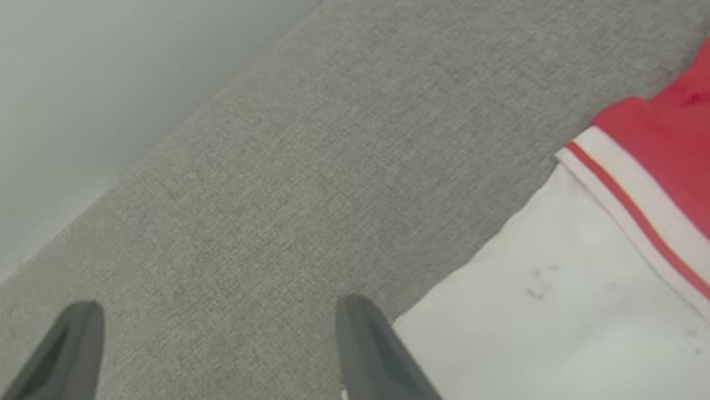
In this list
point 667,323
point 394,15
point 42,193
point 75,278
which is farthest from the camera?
point 42,193

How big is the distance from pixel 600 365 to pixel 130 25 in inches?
14.83

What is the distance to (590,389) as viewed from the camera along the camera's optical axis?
20.4cm

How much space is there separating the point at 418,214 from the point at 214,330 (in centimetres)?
9.8

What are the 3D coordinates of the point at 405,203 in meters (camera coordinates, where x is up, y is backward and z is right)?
(-0.002, -0.255, 0.020)

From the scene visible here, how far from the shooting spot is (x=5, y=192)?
0.428m

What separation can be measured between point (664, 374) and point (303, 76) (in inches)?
8.07

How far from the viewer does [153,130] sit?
19.48 inches

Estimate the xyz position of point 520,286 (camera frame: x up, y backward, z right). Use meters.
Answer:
(-0.032, -0.227, 0.060)

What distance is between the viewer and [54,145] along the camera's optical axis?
17.12 inches

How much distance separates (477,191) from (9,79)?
1.059 ft

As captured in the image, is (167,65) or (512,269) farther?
(167,65)

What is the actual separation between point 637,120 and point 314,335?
0.479 ft

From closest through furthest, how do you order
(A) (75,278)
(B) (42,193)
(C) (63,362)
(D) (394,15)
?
(C) (63,362) → (A) (75,278) → (D) (394,15) → (B) (42,193)

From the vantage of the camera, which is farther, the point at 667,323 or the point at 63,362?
the point at 667,323

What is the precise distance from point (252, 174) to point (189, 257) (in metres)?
0.050

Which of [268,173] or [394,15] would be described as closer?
[268,173]

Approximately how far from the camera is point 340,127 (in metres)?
0.285

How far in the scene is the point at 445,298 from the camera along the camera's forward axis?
229mm

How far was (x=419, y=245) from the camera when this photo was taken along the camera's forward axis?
24.4 centimetres

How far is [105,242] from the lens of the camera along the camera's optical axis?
0.282 m

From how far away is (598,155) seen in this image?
0.244 meters

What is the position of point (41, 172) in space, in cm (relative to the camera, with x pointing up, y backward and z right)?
(2.5, -44.1, -24.9)
